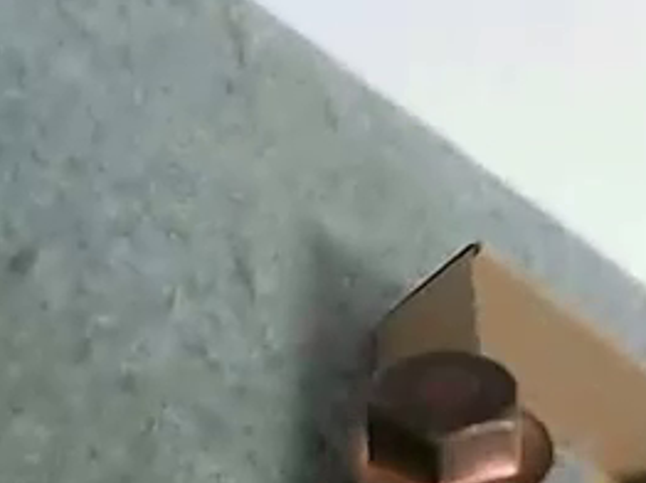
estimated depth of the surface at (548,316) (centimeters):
35.9
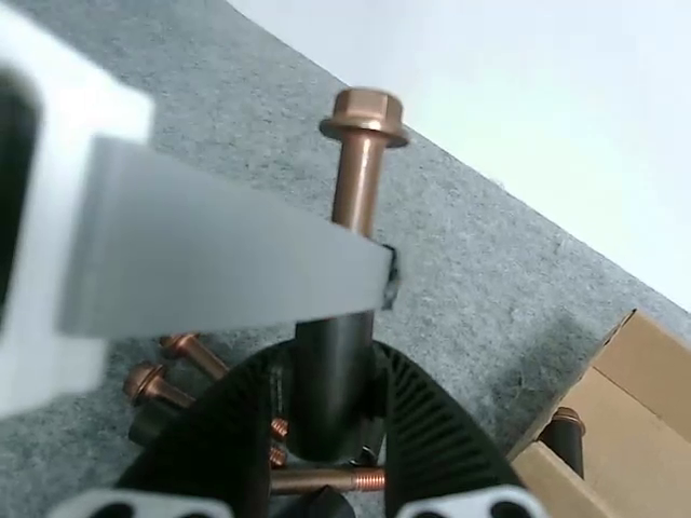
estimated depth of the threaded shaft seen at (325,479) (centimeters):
19.3
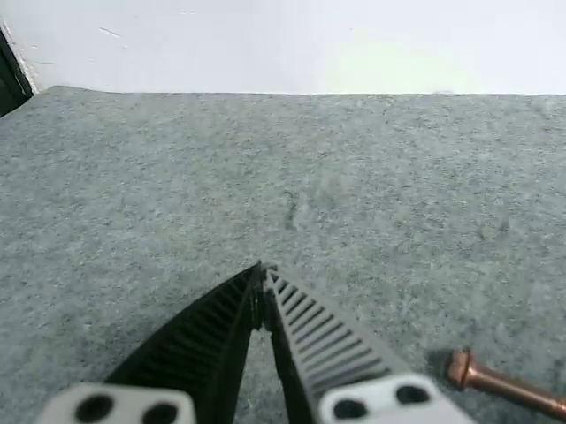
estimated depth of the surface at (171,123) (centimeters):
37.0
